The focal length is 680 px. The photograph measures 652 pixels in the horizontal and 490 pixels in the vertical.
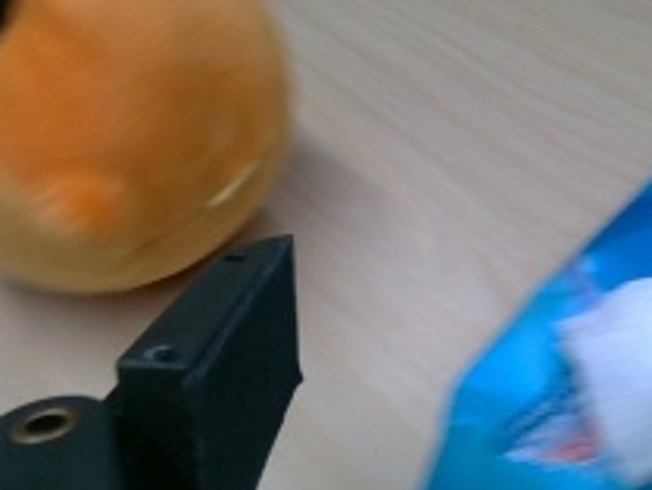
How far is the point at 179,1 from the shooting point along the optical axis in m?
0.21

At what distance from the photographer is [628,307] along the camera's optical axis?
151mm

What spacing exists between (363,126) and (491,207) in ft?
0.27

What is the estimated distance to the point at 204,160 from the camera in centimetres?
22.5

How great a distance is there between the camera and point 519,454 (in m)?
0.14

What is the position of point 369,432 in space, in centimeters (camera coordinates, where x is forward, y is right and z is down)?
(21.0, 1.4, 5.7)

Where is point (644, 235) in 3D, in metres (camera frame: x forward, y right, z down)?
(0.179, 0.089, -0.003)

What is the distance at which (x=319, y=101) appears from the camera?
0.35 m

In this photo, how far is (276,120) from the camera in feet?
0.80

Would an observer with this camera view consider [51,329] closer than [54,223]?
No

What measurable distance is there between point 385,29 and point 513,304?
223 mm

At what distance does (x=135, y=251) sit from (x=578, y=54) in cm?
27.7

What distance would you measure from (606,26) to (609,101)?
92mm

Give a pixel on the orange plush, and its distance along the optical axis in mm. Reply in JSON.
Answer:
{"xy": [73, 170], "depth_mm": 205}

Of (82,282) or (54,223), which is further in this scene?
(82,282)

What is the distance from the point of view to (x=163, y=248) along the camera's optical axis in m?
0.23

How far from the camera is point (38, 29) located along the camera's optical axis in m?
0.20
